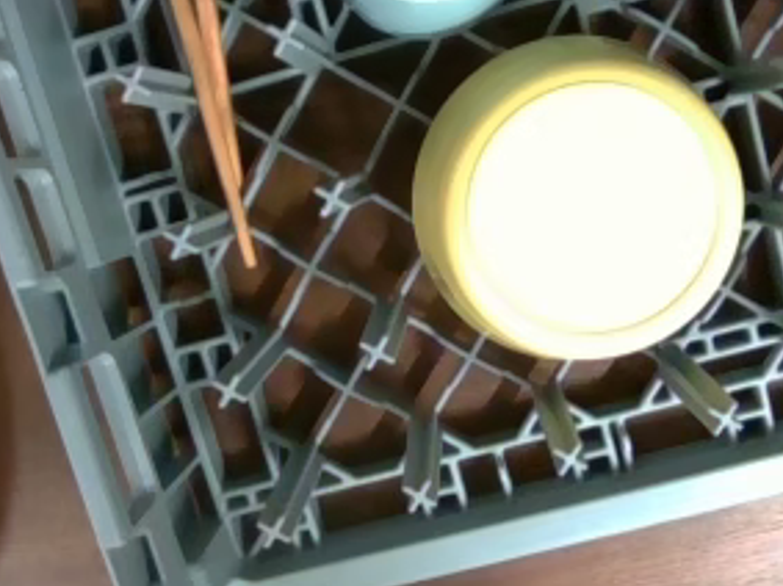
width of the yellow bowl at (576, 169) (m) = 0.107
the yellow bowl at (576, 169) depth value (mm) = 283
